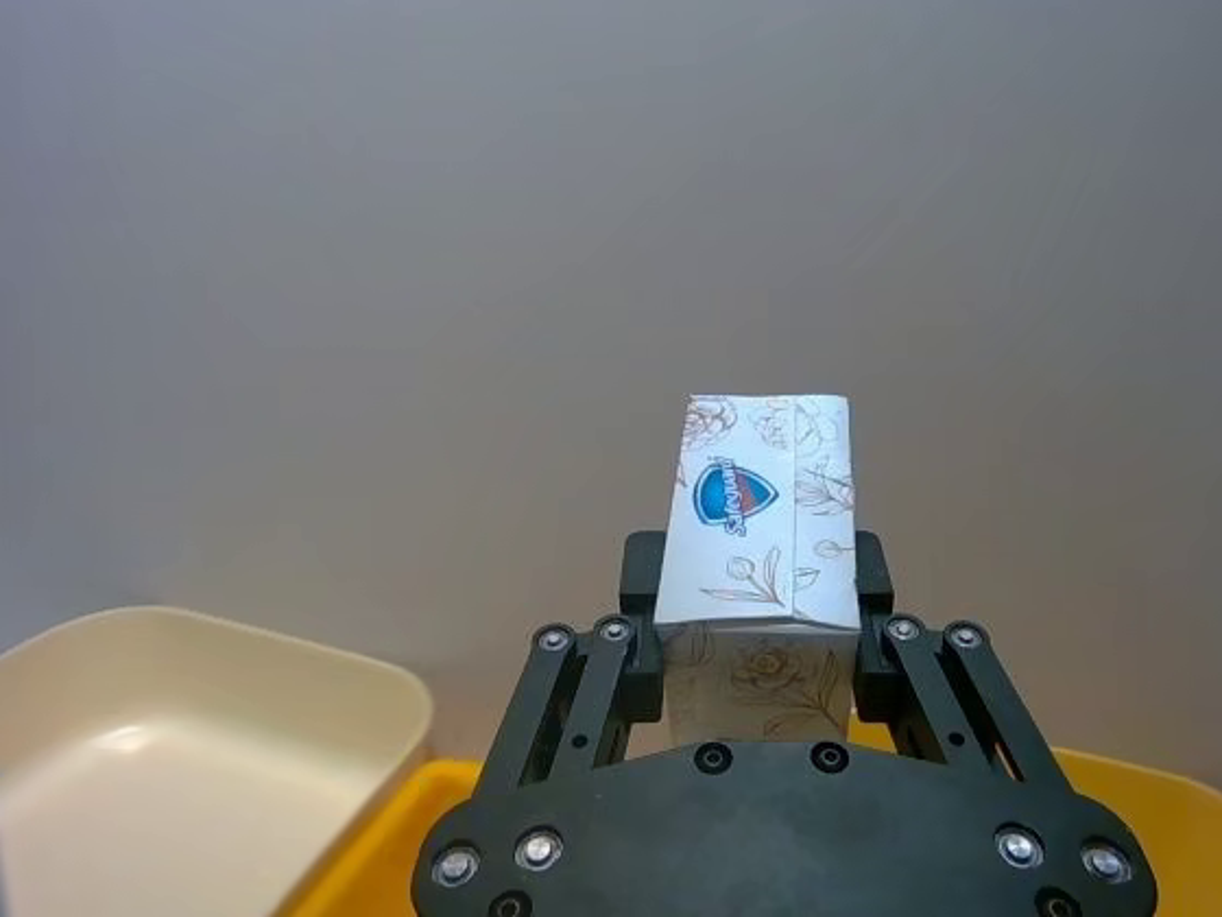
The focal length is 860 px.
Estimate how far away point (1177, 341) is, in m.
0.330
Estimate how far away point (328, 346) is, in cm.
43.4
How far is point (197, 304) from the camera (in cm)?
44.8
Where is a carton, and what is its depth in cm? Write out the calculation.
Location: (764, 492)
Opposite edges: (662, 570), (854, 563)
Size in pixels = √((854 − 662)² + (570 − 563)²) = 192 px
Actual size ≈ 3.4 cm
Depth = focal length × actual size ÷ size in pixels = 860 × 3.4 ÷ 192 = 15.2 cm
